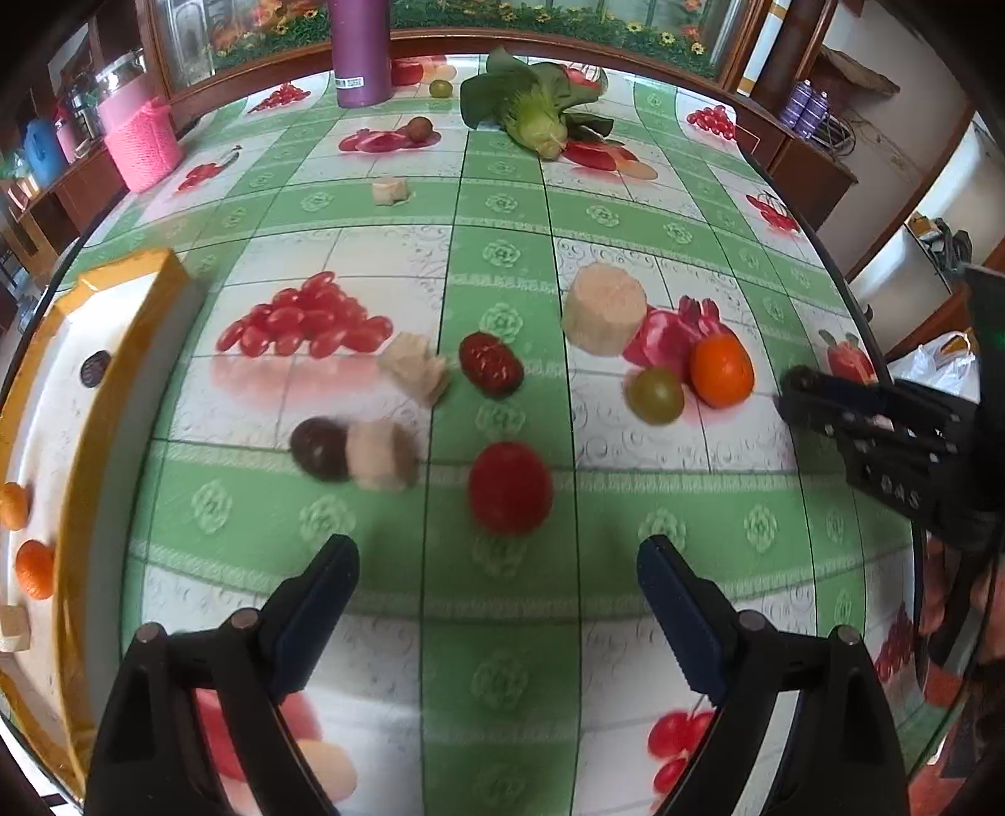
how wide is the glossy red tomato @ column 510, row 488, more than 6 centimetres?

no

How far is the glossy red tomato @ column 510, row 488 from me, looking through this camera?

about 4.9 inches

